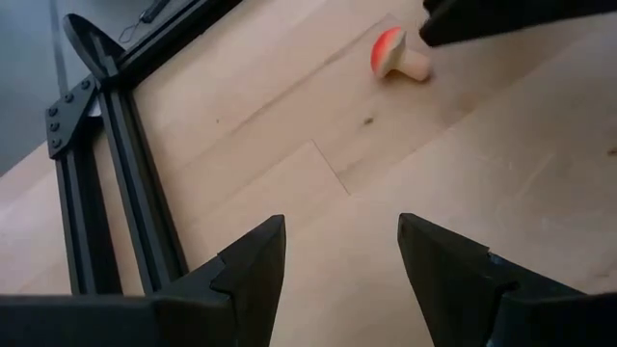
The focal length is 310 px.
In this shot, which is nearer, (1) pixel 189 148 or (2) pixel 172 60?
(1) pixel 189 148

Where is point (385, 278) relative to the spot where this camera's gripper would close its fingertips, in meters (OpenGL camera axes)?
(0.028, -0.033, -0.051)

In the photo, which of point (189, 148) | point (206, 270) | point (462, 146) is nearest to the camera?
point (206, 270)

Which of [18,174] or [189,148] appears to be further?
[18,174]

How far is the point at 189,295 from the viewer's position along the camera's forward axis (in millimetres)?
57

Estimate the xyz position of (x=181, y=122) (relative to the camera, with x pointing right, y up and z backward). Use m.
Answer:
(-0.105, 0.044, -0.253)

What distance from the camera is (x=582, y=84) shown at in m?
0.158

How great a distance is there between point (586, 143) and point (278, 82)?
0.607 ft

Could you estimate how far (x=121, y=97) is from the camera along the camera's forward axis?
0.876ft

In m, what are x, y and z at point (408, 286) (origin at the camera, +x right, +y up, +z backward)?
(0.049, -0.055, -0.155)

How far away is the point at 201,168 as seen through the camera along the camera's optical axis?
23.0cm

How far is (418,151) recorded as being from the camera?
6.94 inches

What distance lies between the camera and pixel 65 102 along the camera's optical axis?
0.277m

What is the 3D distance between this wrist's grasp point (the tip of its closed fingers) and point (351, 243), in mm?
67

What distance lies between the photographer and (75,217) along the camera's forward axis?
0.775 feet

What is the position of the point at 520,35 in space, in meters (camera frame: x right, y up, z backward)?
(0.120, 0.082, -0.178)

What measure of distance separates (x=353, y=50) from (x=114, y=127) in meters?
0.201

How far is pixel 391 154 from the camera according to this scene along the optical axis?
0.595ft

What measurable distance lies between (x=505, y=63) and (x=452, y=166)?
0.069 metres

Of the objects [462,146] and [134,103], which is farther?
[134,103]

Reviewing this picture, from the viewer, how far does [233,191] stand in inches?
8.34

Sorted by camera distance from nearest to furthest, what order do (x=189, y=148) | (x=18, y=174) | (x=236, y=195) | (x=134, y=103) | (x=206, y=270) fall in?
(x=206, y=270), (x=236, y=195), (x=189, y=148), (x=134, y=103), (x=18, y=174)

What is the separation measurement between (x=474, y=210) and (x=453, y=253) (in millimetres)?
97

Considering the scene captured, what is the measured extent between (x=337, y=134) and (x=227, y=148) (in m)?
0.083

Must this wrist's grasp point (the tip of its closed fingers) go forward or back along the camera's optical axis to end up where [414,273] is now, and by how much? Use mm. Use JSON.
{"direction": "back", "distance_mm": 18}

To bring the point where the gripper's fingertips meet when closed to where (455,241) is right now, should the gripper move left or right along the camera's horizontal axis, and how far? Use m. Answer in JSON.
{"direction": "right", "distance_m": 0.027}

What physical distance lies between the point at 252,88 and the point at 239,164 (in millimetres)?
62
